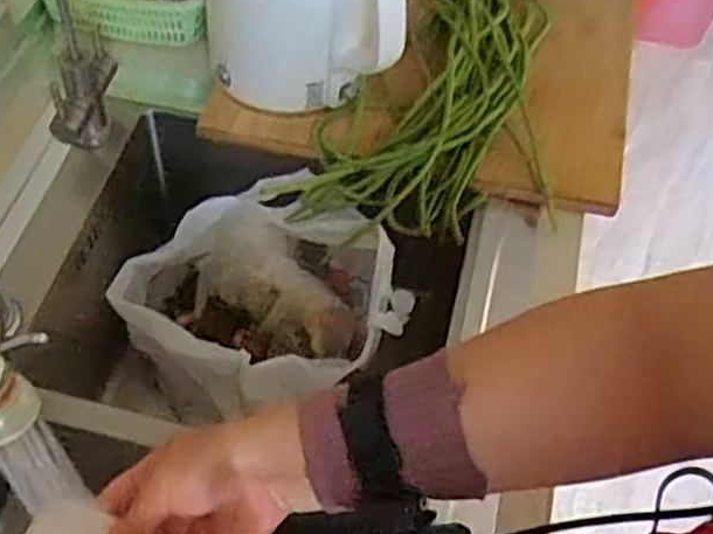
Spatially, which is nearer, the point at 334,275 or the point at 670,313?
the point at 670,313

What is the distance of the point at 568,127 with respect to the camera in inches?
31.47

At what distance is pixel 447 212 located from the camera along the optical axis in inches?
29.05

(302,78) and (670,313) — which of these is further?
(302,78)

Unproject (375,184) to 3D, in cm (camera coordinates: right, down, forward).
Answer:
(1.3, -7.0, 71.7)

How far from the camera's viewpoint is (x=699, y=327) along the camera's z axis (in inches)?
15.21

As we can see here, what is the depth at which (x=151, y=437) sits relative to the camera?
573mm

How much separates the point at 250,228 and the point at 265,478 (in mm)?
340

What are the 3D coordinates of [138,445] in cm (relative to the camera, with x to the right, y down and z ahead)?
(-16.3, 13.3, 56.9)

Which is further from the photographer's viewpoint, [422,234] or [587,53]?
[587,53]

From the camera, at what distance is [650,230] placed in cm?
194.2

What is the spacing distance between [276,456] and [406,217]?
34.1 centimetres

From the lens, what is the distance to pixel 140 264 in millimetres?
751

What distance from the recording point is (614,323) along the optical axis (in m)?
0.406

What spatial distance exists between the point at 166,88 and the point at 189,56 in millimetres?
42

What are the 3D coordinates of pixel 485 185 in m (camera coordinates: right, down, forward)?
(0.110, -0.070, 0.738)

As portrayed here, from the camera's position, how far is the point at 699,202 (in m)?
1.953

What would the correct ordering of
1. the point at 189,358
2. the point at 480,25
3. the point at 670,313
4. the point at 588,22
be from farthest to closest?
the point at 588,22 → the point at 480,25 → the point at 189,358 → the point at 670,313

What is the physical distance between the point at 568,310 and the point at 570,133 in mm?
410

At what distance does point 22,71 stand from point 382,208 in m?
0.399

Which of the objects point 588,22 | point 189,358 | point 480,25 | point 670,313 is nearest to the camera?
point 670,313

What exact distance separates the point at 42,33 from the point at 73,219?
0.622ft

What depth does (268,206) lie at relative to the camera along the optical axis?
2.398ft
